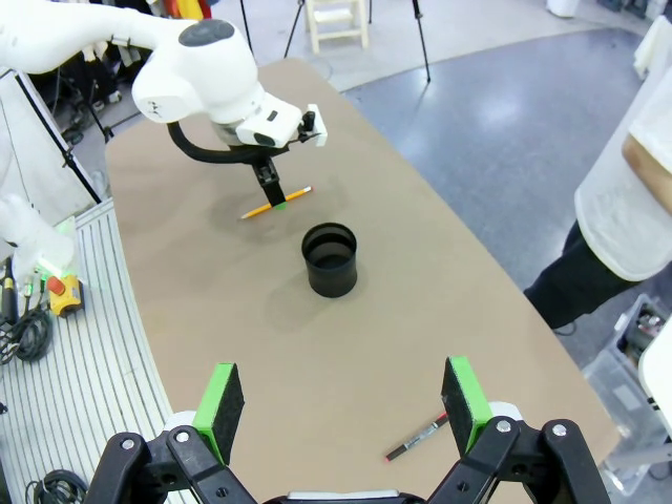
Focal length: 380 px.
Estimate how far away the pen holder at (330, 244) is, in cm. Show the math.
Real span ~ 12.1 cm
Edge pixels: (329, 223), (329, 297)
Span in pixels = 297 - 223 = 74 px
Depth = focal length * real span / span in pixels = 380 * 12.1 / 74 = 62.1 cm
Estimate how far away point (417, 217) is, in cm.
69.1
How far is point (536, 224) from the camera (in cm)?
178.3
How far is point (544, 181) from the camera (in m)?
1.922
